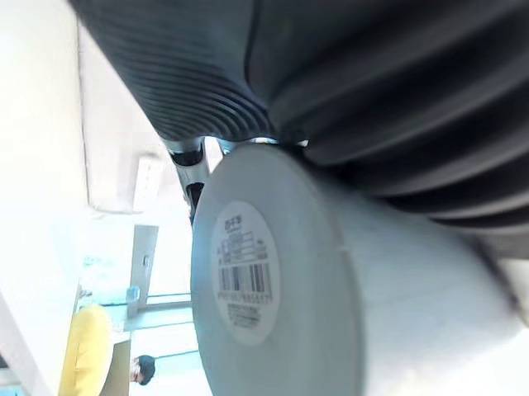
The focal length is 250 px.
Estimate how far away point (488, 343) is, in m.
0.063
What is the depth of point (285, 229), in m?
0.067
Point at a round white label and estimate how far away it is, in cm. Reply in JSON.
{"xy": [245, 260], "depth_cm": 8.0}
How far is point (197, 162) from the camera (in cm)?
11.4
